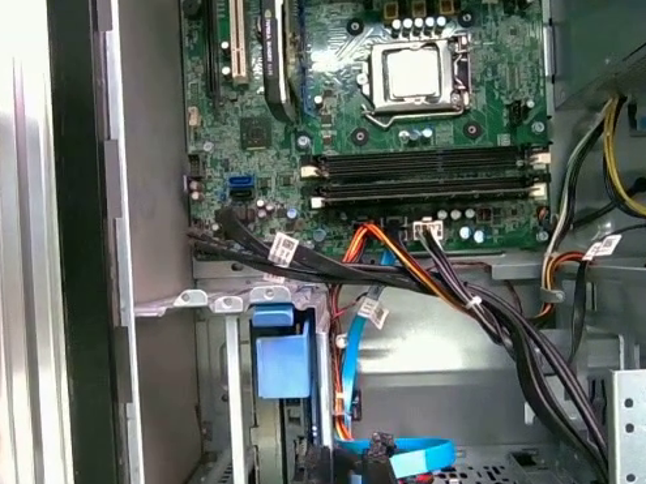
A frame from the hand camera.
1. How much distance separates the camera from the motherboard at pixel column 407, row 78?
Around 35.0 cm
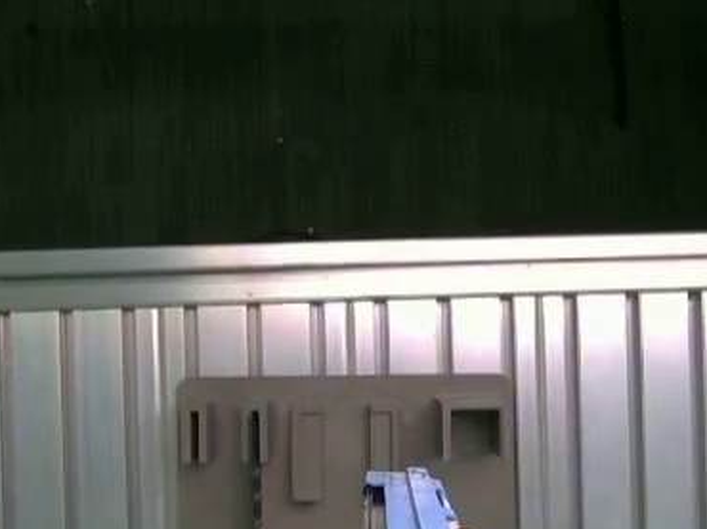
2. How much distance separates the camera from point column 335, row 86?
Around 133.4 cm
